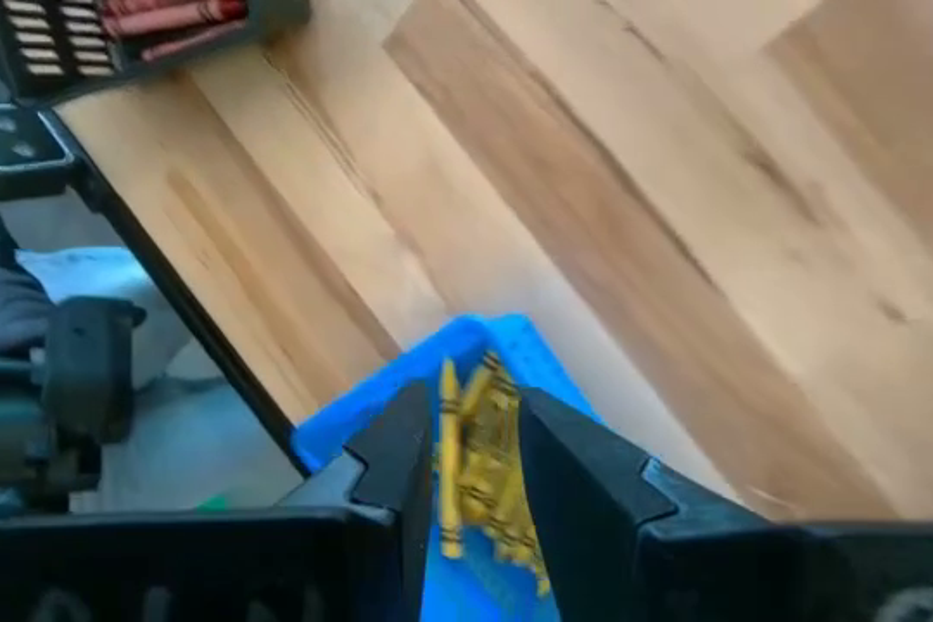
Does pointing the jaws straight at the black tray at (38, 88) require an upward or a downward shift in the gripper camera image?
Up
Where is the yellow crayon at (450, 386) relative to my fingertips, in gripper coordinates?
0.4cm to the left, 6.6cm down, 13.4cm forward
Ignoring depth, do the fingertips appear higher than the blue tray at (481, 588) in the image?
Yep
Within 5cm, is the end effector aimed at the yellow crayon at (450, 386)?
Nope
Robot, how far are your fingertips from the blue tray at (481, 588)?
19.3cm
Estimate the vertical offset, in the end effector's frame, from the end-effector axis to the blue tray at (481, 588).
16.0cm down
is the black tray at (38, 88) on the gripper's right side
Nope
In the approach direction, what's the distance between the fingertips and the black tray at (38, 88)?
18.8cm
